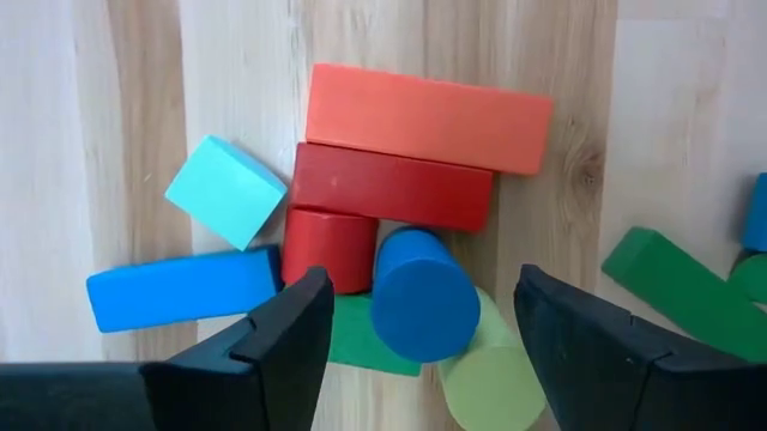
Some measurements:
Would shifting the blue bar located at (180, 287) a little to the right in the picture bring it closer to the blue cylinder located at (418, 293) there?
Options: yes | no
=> yes
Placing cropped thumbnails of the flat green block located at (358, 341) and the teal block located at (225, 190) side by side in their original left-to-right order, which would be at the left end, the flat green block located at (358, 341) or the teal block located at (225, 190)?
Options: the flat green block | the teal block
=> the teal block
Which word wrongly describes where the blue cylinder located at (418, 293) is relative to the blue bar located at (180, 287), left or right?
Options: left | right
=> left
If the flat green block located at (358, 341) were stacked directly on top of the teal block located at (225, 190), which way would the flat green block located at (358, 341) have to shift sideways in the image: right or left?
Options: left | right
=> left
